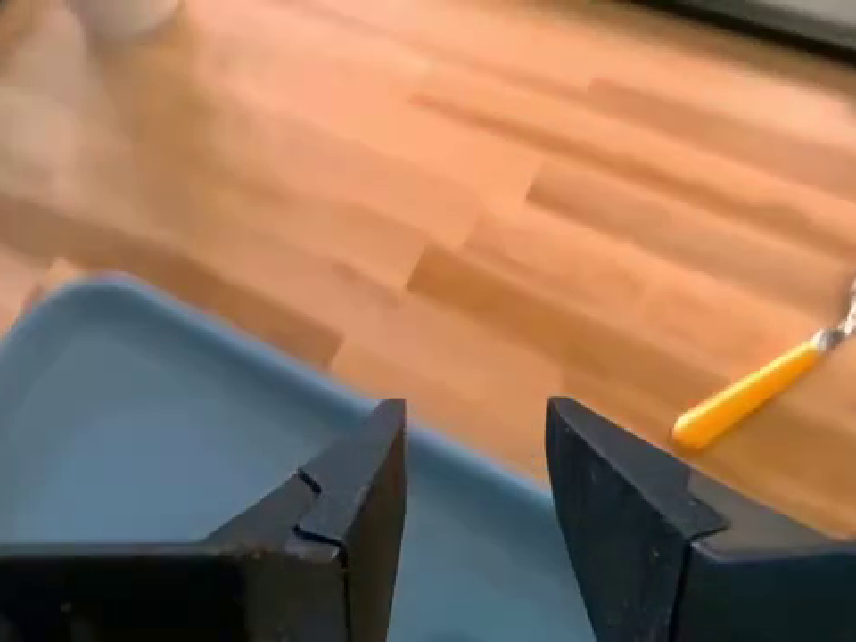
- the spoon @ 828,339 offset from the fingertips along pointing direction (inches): 9
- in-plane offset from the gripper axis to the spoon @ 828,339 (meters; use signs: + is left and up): (-0.23, -0.07)
